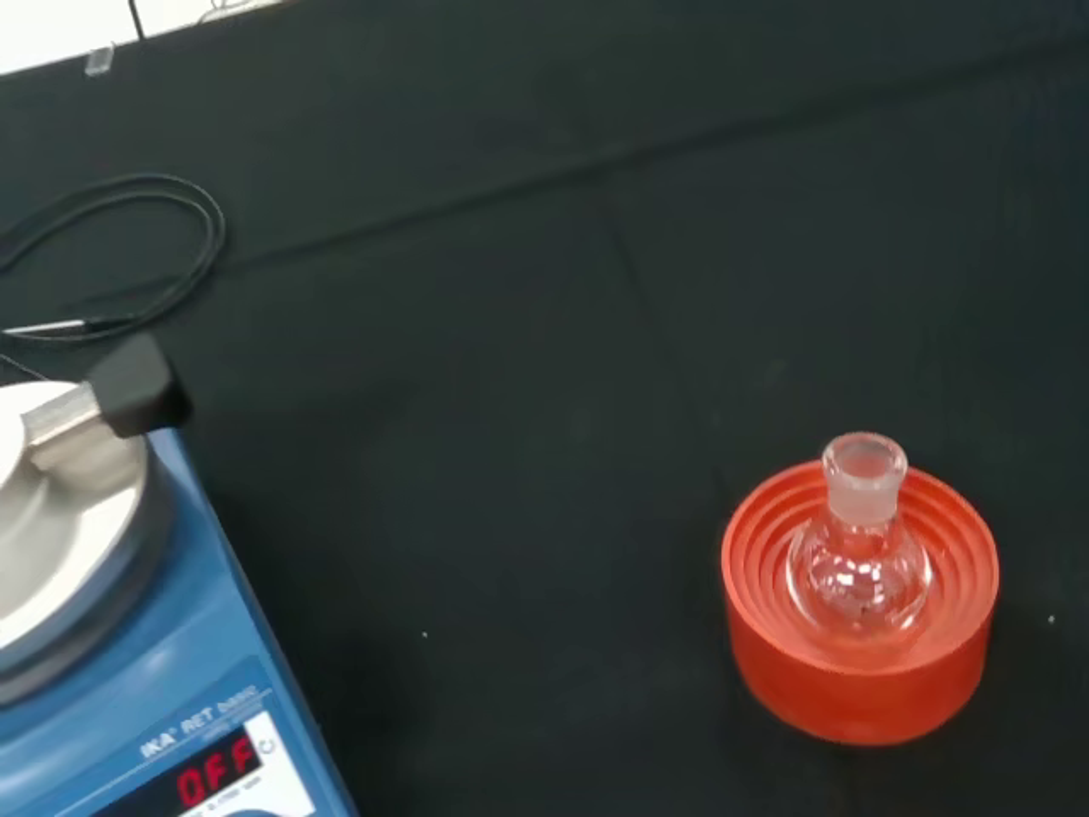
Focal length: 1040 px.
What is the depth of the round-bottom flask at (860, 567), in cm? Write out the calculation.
Actual size ≈ 7.3 cm
Opposite edges: (860, 433), (860, 640)
Size in the image = 640 - 433 = 207 px
Distance from the camera = focal length · actual size / size in the image = 1040 · 7.3 / 207 = 36.7 cm
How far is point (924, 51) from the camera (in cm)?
66.6
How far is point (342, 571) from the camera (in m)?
0.467
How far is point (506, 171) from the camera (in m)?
0.655
